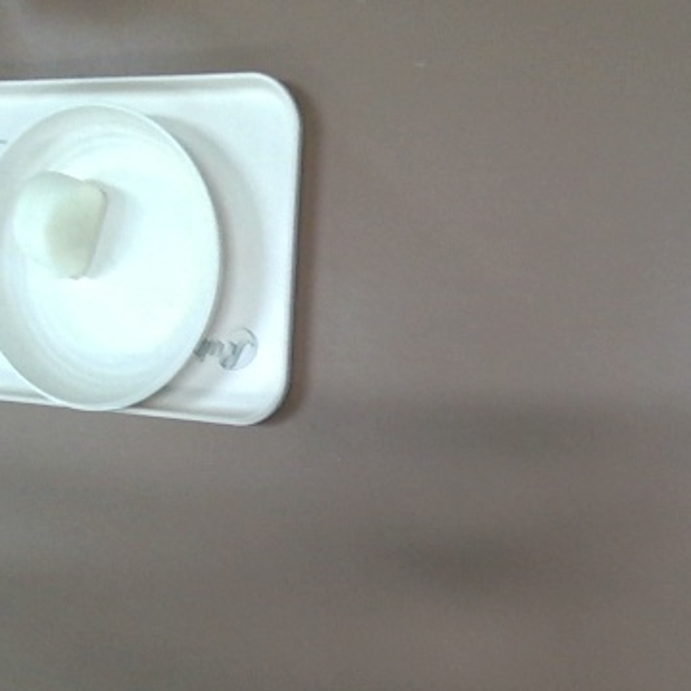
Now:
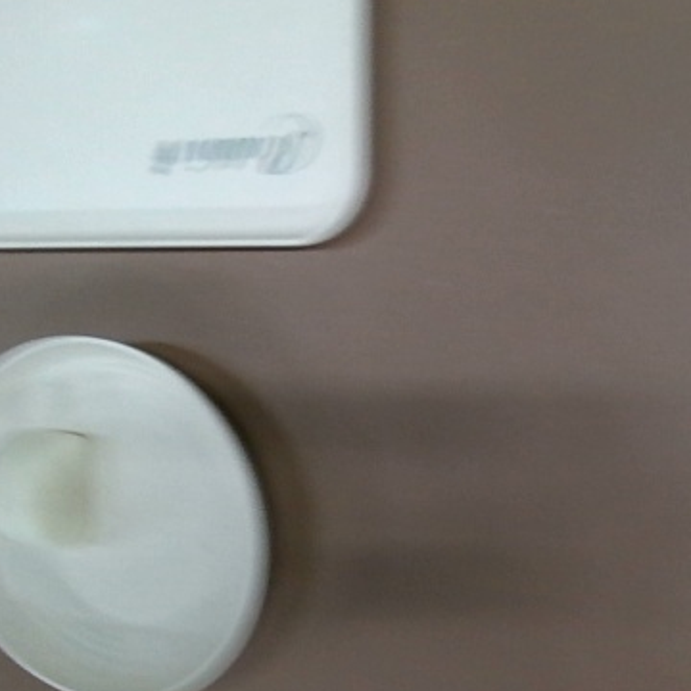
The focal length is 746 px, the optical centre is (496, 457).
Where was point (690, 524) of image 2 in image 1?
[513, 654]
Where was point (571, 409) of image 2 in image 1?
[432, 562]
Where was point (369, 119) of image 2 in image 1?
[300, 341]
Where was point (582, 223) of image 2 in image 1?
[444, 430]
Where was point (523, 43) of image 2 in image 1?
[407, 300]
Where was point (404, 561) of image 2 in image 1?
[310, 661]
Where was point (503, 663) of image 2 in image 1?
out of view
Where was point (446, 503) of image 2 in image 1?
[342, 622]
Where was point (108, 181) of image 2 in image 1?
[115, 365]
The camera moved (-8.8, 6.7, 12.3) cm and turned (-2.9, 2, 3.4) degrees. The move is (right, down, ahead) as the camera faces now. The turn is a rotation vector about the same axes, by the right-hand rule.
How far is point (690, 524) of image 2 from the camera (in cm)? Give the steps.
In image 1: (513, 654)
Lens distortion: small
With the camera's turn undone = (513, 654) rotated by (2.9, -2, -3.4) degrees = (497, 613)
Disparity in x = 497 − 690 = -193 px
Pixels from centre = 497 − 496 = 1 px
Depth = (focal length × move right − pixels from centre × move ahead) ÷ disparity = (746 × (-8.8) − 1 × 12.3) ÷ (-193) = (-6564.8 − 12.3) ÷ (-193) = -6577.1 ÷ (-193) = 34.1 cm
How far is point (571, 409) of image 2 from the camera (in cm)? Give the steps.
In image 1: (432, 562)
Lens distortion: small
With the camera's turn undone = (432, 562) rotated by (2.9, -2, -3.4) degrees = (411, 528)
Disparity in x = 411 − 571 = -160 px
Pixels from centre = 411 − 496 = -85 px
Depth = (focal length × move right − pixels from centre × move ahead) ÷ disparity = (746 × (-8.8) − (-85) × 12.3) ÷ (-160) = (-6564.8 − (-1045.5)) ÷ (-160) = -5519.3 ÷ (-160) = 34.5 cm
